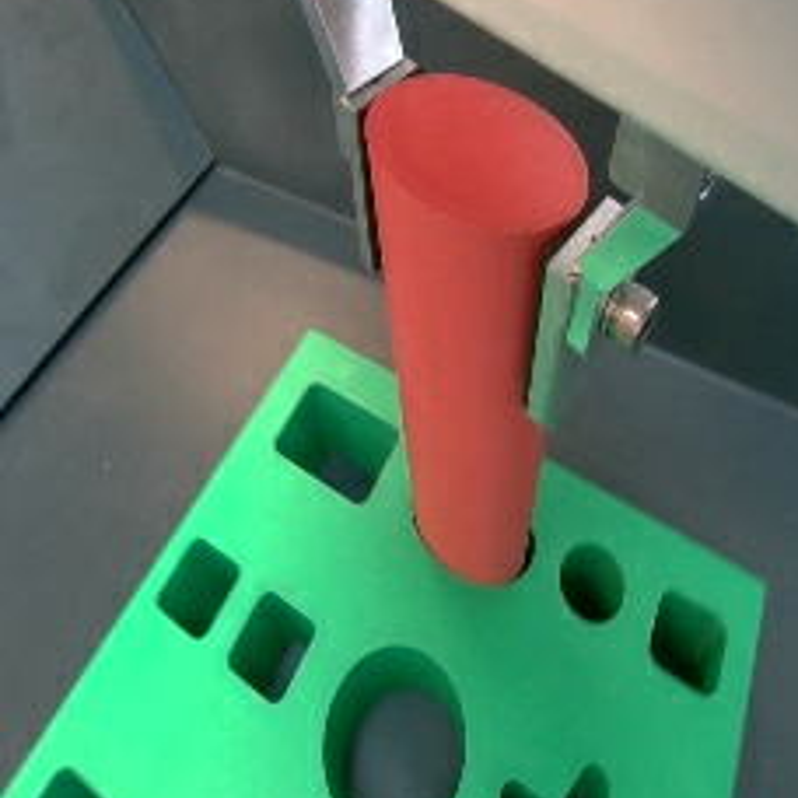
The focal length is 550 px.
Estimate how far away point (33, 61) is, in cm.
35.4
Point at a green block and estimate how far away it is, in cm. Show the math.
Pixel: (614, 673)
Edges: (131, 603), (761, 603)
Apparent size = 761 - 131 = 630 px
Physical size: about 25.6 cm
Distance = focal length * physical size / apparent size = 550 * 25.6 / 630 = 22.3 cm
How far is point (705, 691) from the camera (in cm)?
21.6
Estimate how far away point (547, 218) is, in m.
0.117
